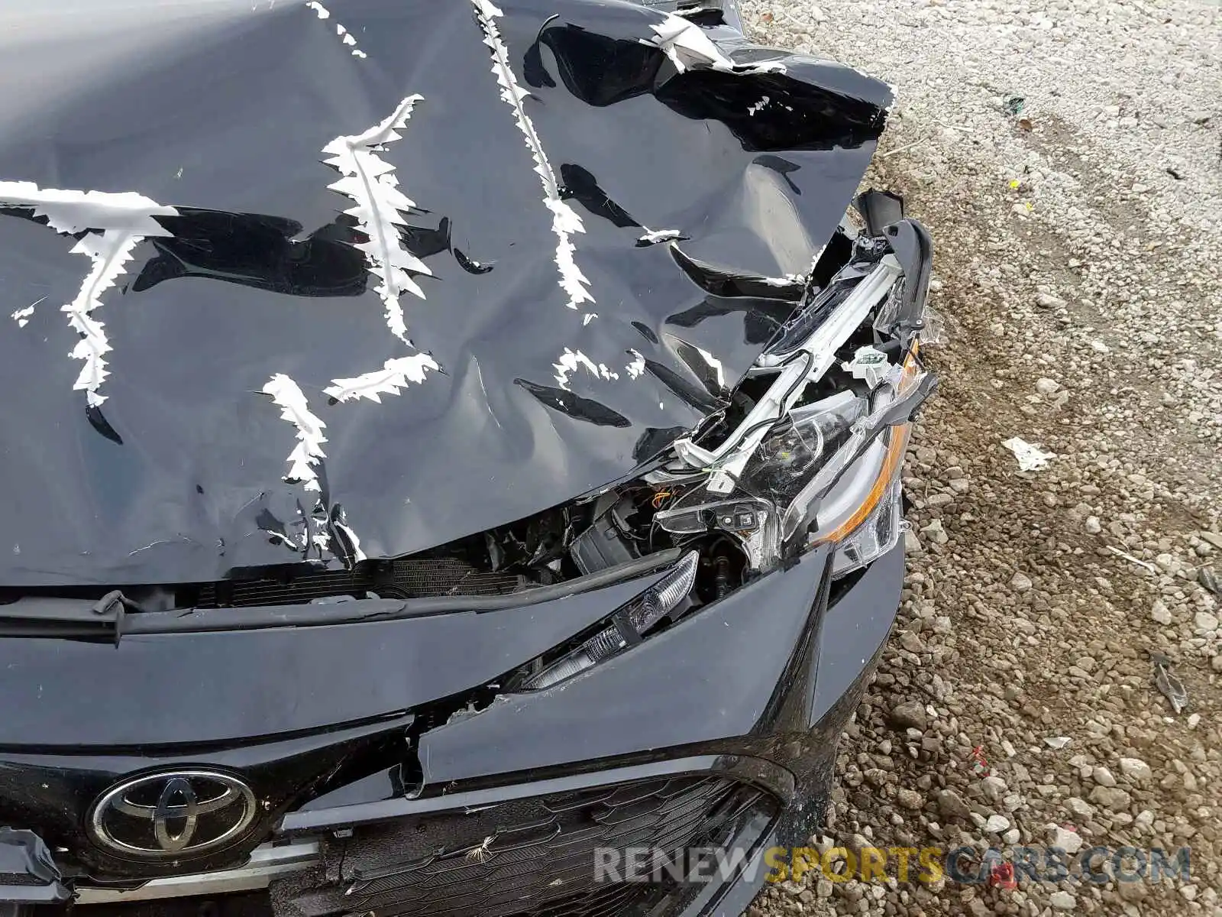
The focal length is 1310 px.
Can you tell how far the broken headlight assembly seen at (776, 452) is from the camera? Answer in m. Use a full sentence.
Answer:
From the lens, the broken headlight assembly seen at (776, 452) is about 1.33 metres away.
The cracked plastic trim seen at (790, 382): less than 3 metres from camera?
Answer:
Yes.
For point (605, 461) and point (65, 724), whose distance to the camera is larger? Use a full sentence.
Answer:
In this photo, of point (605, 461) and point (65, 724), the more distant one is point (605, 461).
Please identify which of point (531, 236) and the chrome toyota badge seen at (172, 814) is nearest the camera. Use a full sentence.
Answer:
Between the chrome toyota badge seen at (172, 814) and point (531, 236), the nearer to the camera turns out to be the chrome toyota badge seen at (172, 814).
Tell me how far it is between the broken headlight assembly seen at (776, 452) and the chrome toyota badge seen at (172, 814). Answer in m. Use a full sentence.
Answer:
The distance of the broken headlight assembly seen at (776, 452) from the chrome toyota badge seen at (172, 814) is about 0.66 metres.
Give me the depth of point (1067, 739). Answer in m. Use a full sentence.
Answer:
The image puts point (1067, 739) at a depth of 1.69 metres.
